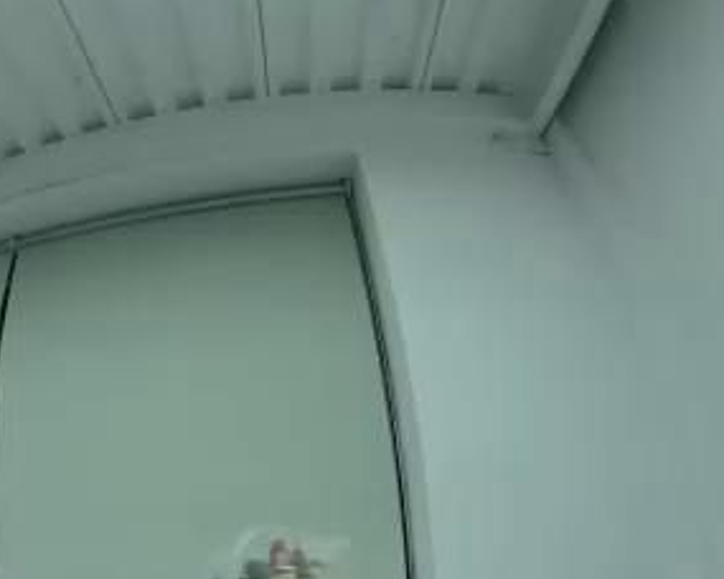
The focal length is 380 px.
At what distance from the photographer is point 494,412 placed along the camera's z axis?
1297 mm

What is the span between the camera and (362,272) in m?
1.772

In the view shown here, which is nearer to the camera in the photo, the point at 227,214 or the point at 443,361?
the point at 443,361

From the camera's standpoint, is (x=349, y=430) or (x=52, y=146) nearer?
(x=349, y=430)

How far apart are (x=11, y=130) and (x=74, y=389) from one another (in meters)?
1.471

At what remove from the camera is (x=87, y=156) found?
1639 mm

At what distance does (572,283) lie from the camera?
5.470 ft

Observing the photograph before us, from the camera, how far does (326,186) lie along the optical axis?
199.3 centimetres

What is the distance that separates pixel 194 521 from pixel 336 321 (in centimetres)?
98.4

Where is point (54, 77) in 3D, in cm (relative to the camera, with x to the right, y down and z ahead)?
(-131.0, -111.4, 140.2)

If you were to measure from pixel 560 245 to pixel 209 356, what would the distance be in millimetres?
1588

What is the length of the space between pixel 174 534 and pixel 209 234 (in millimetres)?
1369

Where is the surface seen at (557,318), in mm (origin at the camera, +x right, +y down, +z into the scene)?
(773, 86, 1554)

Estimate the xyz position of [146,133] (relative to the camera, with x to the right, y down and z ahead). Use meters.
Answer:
(-1.004, -0.841, 1.730)

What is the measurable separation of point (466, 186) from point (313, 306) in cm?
88.7

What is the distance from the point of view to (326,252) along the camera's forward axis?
1807 millimetres

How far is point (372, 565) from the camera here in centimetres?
114.0

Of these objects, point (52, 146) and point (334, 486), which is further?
point (52, 146)

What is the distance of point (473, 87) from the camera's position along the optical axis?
2.059 metres

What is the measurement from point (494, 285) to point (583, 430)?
2.033 ft

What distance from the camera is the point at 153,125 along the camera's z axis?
1756mm
